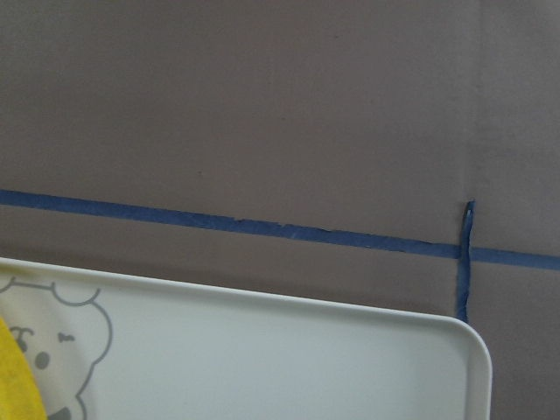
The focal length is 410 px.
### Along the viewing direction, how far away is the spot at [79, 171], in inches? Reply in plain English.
From where the picture was taken, the spot at [79, 171] is about 11.0in away.

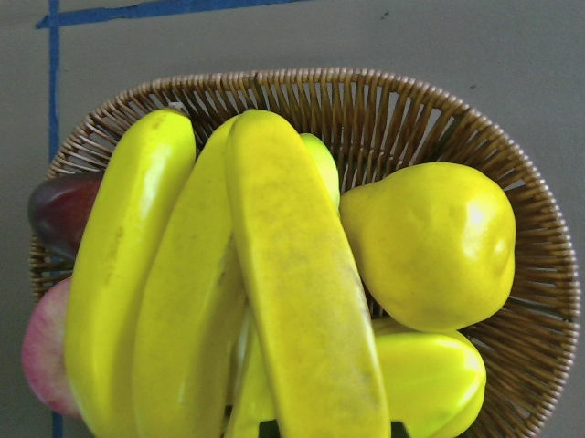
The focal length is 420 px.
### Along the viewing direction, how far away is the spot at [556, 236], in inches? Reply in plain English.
From where the picture was taken, the spot at [556, 236] is about 7.4in away.

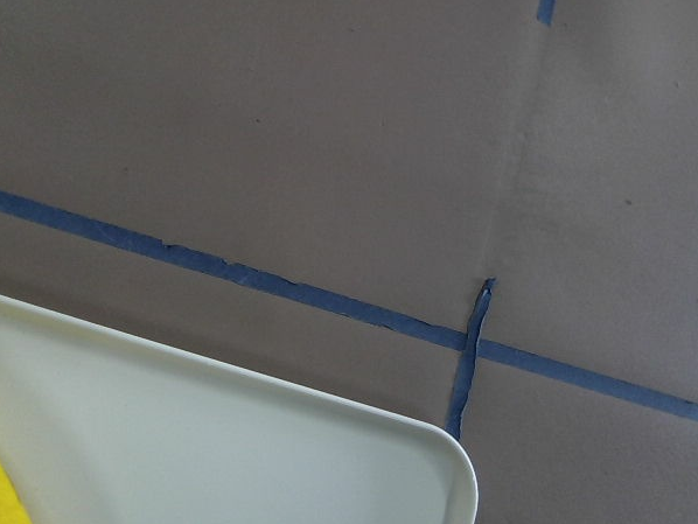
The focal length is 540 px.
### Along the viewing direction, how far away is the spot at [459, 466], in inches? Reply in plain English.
From where the picture was taken, the spot at [459, 466] is about 10.6in away.

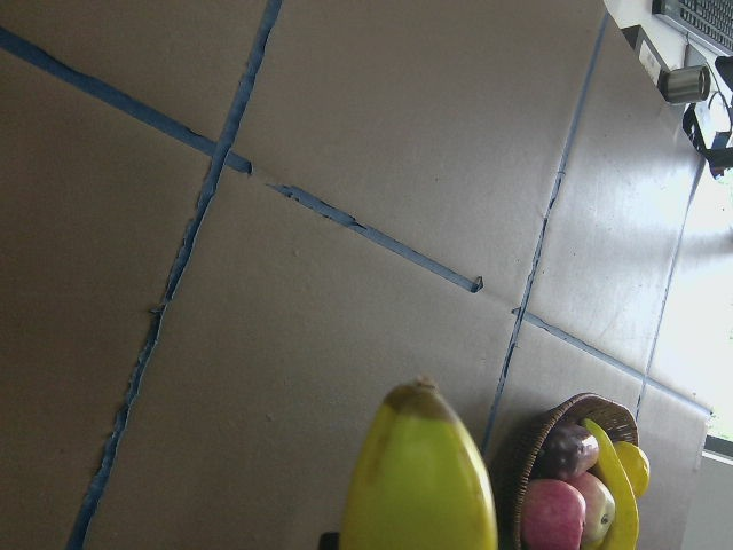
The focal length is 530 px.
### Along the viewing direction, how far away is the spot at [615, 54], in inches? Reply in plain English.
From where the picture was taken, the spot at [615, 54] is about 27.2in away.

